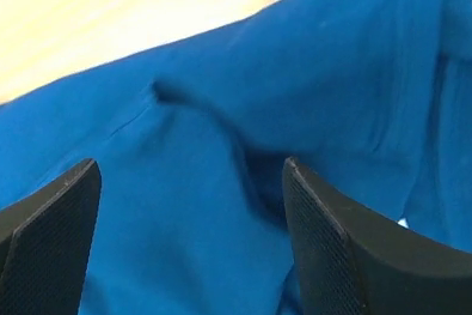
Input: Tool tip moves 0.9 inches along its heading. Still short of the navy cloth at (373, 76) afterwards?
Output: yep
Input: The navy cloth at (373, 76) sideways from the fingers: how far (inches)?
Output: It's 2.6 inches right.
